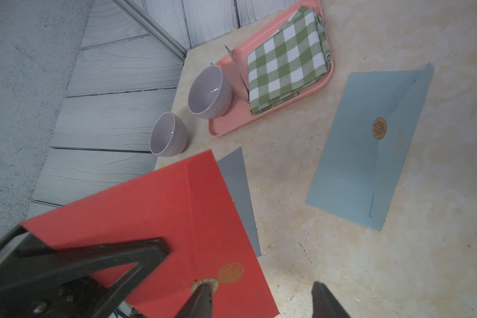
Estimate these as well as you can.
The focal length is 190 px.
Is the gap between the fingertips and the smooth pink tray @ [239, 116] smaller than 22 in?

Yes.

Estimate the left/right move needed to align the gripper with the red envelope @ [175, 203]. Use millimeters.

54 mm left to line up with the red envelope @ [175, 203].

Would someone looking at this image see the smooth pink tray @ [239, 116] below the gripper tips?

No.

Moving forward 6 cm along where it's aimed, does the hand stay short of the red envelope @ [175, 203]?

No.

